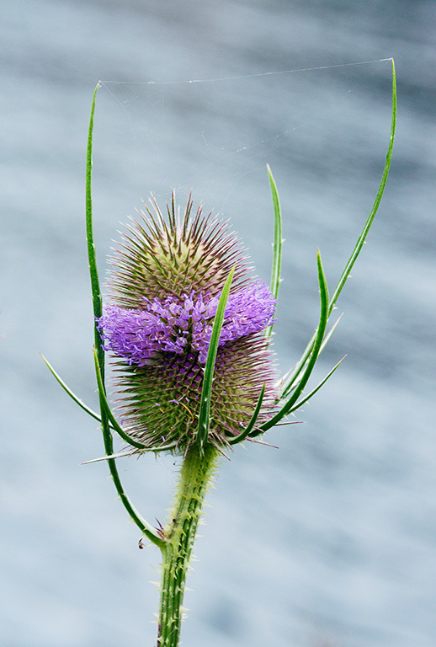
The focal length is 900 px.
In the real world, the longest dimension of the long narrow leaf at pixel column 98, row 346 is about 0.118 meters.
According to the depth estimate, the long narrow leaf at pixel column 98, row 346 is 0.224 meters from the camera.
